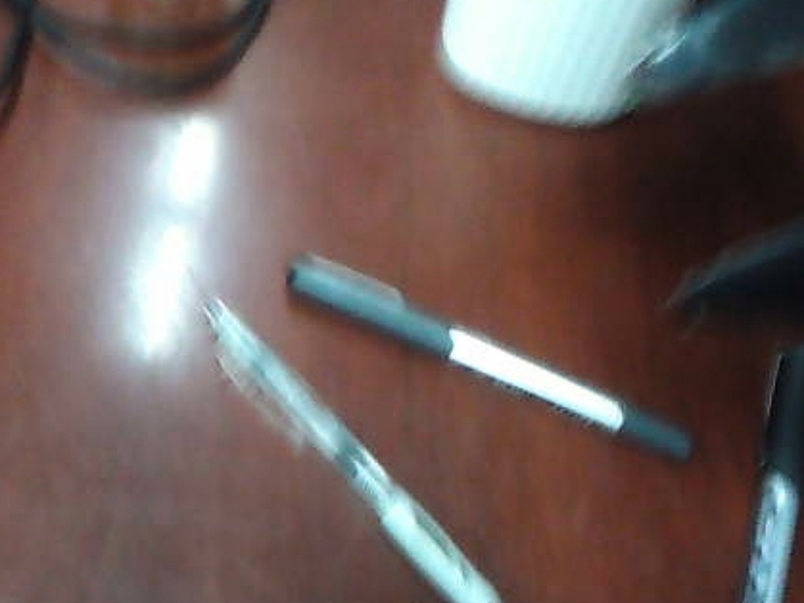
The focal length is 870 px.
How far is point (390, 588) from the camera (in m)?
0.242
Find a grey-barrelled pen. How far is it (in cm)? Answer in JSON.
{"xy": [336, 287], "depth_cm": 28.6}
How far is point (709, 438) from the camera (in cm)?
27.6
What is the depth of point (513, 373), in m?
0.278
